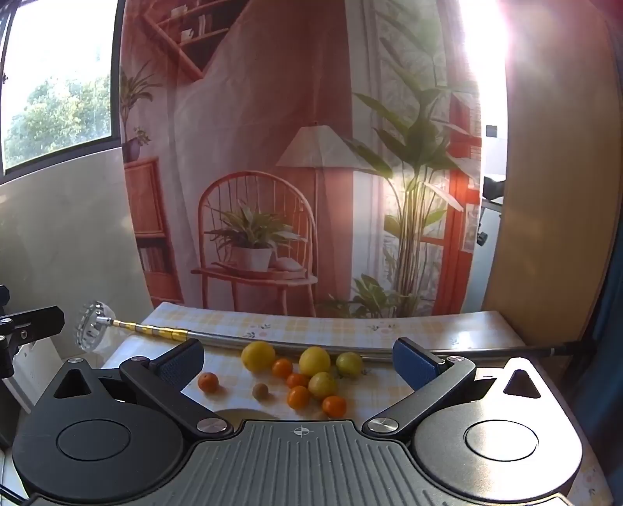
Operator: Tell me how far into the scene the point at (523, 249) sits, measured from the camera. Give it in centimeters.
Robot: Around 54.3 centimeters
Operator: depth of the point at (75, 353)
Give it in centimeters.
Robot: Around 121.2 centimeters
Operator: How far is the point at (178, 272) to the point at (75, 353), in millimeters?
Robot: Around 910 millimeters
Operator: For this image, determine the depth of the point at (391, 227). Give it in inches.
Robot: Around 32.0 inches
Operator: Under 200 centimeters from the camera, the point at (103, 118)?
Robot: Yes
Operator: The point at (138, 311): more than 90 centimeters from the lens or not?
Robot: Yes
